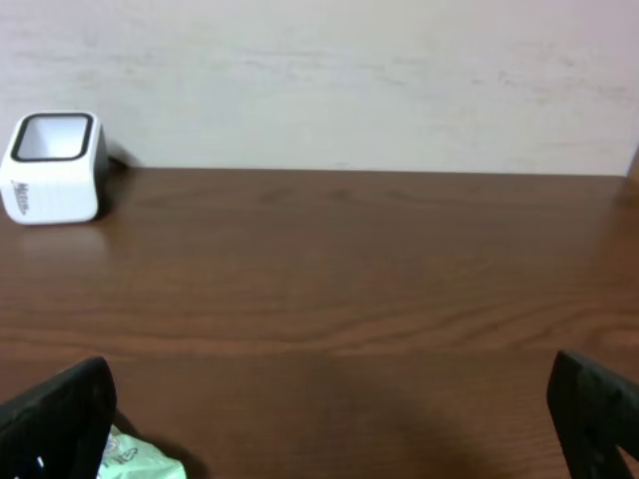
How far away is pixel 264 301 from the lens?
1.200 feet

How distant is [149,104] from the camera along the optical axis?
21.61 inches

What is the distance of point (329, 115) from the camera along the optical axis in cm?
57.1

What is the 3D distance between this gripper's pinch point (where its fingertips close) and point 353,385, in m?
0.213

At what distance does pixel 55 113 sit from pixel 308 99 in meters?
0.295

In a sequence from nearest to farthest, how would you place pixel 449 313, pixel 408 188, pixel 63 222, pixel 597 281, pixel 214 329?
1. pixel 214 329
2. pixel 449 313
3. pixel 597 281
4. pixel 63 222
5. pixel 408 188

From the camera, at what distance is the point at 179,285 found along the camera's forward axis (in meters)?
0.378

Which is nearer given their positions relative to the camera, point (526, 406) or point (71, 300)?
point (526, 406)

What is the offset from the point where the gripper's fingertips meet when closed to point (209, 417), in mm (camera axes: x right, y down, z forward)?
(-69, 77, 176)

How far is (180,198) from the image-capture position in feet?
1.686

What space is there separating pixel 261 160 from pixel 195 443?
1.354 feet

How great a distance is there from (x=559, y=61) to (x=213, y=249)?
19.65 inches

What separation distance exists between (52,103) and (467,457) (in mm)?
592

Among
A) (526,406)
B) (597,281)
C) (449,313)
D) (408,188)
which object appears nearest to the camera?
(526,406)

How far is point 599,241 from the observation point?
1.575ft

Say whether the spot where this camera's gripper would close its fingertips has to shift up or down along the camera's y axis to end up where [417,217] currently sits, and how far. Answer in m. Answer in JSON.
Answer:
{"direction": "up", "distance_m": 0.060}

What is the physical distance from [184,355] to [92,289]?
4.71 inches

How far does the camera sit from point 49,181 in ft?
1.398

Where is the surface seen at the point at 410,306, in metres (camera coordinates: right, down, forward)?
(0.078, 0.057, 0.370)

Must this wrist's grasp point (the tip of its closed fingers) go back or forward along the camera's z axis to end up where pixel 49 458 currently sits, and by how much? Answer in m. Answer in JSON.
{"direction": "back", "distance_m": 0.022}

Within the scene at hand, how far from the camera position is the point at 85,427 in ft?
0.271

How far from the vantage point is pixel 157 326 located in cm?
33.6

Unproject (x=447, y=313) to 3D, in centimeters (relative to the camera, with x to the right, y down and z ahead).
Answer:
(10.8, 6.2, 36.3)

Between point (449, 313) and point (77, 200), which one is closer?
point (449, 313)

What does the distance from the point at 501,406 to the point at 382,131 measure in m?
0.399

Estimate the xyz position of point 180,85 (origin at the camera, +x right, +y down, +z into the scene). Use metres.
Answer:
(-0.174, -0.193, 0.540)
